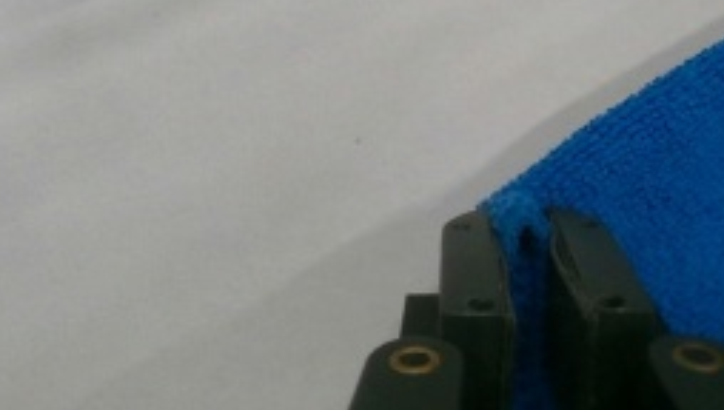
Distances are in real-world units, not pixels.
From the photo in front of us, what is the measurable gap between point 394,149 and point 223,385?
0.179 feet

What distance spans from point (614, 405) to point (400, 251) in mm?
54

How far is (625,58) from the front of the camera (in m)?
0.139

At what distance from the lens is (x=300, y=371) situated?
0.344 feet

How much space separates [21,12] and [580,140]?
0.385 feet

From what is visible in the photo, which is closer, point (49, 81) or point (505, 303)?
point (505, 303)

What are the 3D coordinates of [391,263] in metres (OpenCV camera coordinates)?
(0.006, 0.011, 0.114)

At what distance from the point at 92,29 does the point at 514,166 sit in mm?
92

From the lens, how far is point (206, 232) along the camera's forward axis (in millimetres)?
117

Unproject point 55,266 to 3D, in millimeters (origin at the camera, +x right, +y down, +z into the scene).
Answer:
(-52, 11, 114)

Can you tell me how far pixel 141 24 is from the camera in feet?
0.460

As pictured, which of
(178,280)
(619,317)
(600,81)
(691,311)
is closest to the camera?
(619,317)

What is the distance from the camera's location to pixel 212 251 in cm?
11.6

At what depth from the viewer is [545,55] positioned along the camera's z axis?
13.8 cm

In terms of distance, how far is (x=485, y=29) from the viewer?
0.142 m

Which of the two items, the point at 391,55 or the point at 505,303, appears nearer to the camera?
the point at 505,303

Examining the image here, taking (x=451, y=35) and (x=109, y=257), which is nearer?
(x=109, y=257)

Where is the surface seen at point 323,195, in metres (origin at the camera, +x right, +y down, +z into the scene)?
(-0.007, -0.002, 0.121)

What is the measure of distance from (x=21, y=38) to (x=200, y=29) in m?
0.035

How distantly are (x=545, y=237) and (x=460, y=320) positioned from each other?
0.079ft

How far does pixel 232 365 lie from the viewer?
0.106m

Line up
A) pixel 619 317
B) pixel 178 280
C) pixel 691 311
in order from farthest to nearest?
pixel 178 280
pixel 691 311
pixel 619 317

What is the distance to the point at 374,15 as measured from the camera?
0.469 ft
